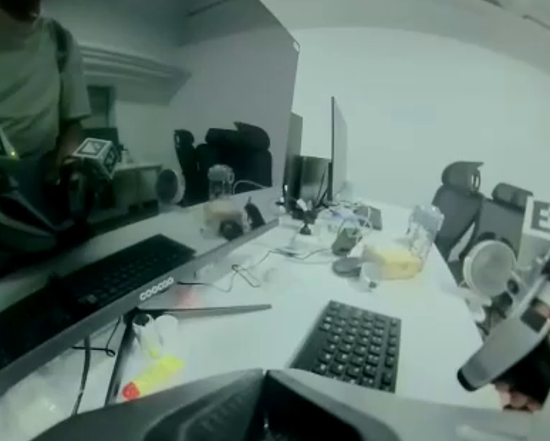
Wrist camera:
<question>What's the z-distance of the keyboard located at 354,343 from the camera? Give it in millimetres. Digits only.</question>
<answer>255</answer>
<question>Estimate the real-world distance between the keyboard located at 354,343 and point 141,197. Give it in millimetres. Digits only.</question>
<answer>308</answer>
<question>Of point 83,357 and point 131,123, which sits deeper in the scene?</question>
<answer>point 83,357</answer>
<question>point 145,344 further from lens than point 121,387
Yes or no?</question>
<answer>yes</answer>
